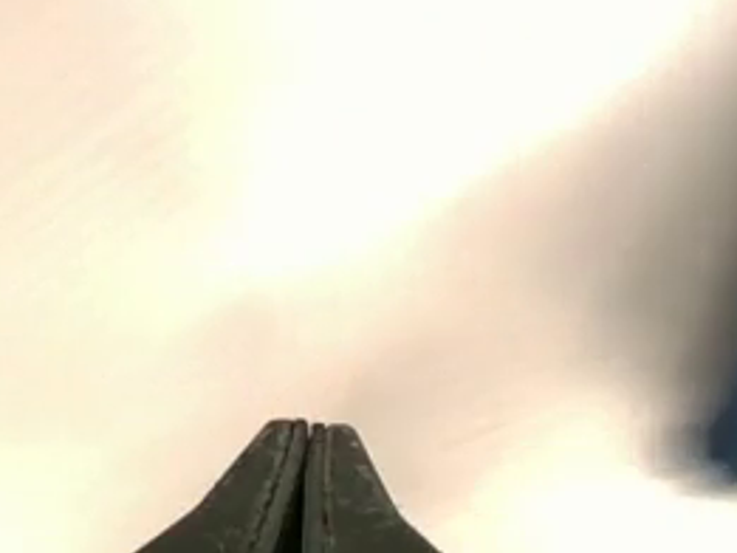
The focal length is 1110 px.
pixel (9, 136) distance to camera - 19.7 centimetres
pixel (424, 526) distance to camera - 19.1 centimetres
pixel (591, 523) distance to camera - 18.0 centimetres
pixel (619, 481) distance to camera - 17.5 centimetres
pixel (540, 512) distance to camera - 18.3 centimetres
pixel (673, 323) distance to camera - 16.5 centimetres
